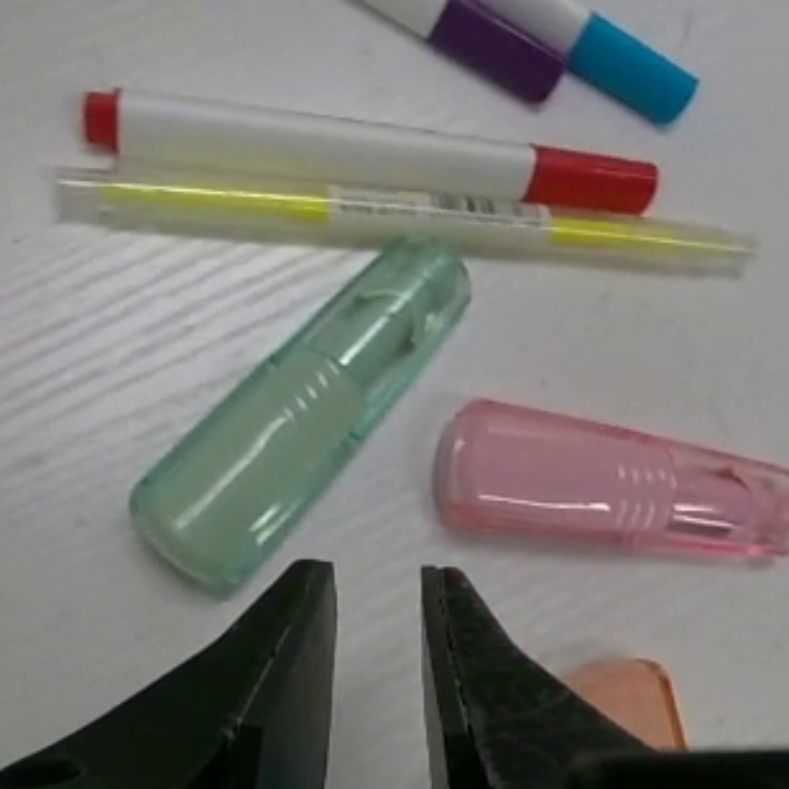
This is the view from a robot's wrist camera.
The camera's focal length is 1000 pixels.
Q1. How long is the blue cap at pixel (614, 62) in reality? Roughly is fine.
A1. 3 cm.

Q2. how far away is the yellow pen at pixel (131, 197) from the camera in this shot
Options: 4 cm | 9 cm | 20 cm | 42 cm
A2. 20 cm

